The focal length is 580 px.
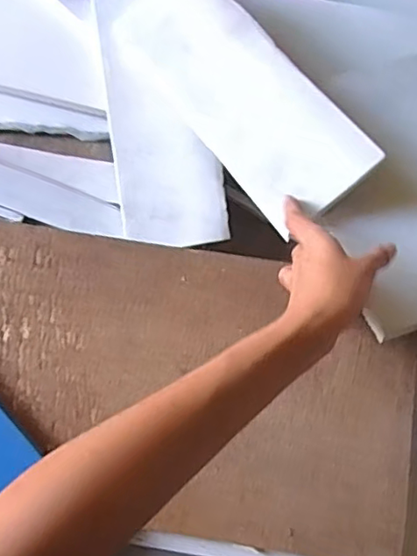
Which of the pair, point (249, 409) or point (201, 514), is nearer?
point (249, 409)

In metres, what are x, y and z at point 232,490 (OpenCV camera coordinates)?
(0.020, 0.167, 0.451)

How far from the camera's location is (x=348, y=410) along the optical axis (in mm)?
455

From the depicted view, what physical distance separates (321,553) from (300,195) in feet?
0.926

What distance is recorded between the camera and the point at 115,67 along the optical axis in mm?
580

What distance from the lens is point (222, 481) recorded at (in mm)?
454

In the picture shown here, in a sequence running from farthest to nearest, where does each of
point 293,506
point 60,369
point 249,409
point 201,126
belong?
1. point 201,126
2. point 60,369
3. point 293,506
4. point 249,409

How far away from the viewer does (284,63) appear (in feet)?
1.688

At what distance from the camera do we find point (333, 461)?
44.6 cm

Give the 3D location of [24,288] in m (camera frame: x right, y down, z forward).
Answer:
(-0.152, 0.010, 0.502)

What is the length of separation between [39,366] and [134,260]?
115 mm

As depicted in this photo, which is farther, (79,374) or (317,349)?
(79,374)

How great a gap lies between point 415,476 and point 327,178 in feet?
0.824

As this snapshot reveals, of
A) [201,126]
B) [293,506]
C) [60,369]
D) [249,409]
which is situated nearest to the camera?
[249,409]

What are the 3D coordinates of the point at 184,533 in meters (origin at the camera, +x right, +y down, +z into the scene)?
(-0.017, 0.197, 0.447)

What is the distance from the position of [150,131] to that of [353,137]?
192 millimetres

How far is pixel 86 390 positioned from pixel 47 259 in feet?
0.381

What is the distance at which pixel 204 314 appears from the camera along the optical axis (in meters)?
0.485

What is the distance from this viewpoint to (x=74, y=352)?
487 millimetres

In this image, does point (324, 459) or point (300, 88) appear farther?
point (300, 88)

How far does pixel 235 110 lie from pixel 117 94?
0.405 ft

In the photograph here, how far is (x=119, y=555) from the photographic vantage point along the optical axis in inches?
17.97

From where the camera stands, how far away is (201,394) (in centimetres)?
30.9
